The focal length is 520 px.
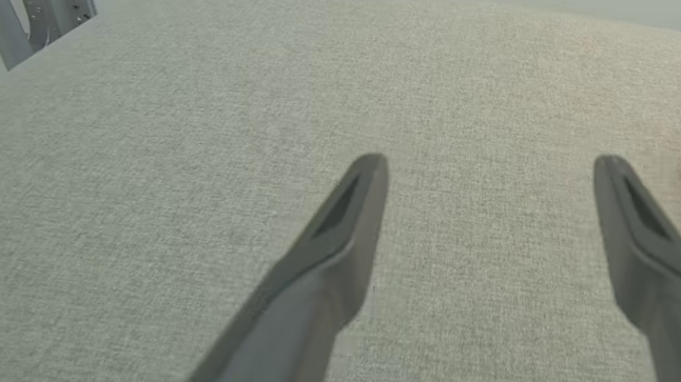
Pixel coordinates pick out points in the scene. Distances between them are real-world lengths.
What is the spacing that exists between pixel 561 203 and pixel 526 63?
142mm

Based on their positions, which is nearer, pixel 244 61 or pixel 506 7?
pixel 244 61

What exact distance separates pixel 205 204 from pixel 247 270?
4.6cm

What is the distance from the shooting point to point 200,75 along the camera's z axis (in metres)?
0.347

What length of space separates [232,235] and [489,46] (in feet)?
0.764

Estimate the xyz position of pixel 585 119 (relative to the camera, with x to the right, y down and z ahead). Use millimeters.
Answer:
(150, -44, 291)

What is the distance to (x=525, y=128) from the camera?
0.286 m

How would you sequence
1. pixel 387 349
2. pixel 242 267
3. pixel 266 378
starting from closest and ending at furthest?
pixel 266 378, pixel 387 349, pixel 242 267

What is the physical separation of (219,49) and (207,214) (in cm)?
15.9

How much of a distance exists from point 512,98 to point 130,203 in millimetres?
216

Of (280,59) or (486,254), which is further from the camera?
(280,59)

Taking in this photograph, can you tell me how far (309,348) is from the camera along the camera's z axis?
75 mm

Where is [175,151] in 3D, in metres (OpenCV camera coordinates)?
(-0.083, -0.022, 0.292)

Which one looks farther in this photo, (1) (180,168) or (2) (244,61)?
(2) (244,61)

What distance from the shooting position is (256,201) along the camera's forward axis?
0.856ft

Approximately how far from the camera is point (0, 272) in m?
0.245

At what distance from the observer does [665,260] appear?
68mm

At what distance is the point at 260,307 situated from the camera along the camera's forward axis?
0.077 metres

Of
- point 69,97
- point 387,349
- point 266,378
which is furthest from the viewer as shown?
point 69,97

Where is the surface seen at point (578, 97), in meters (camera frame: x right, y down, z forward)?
(0.154, -0.061, 0.309)

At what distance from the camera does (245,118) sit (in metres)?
0.308

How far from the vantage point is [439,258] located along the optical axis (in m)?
0.229

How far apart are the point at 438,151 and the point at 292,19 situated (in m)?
0.195
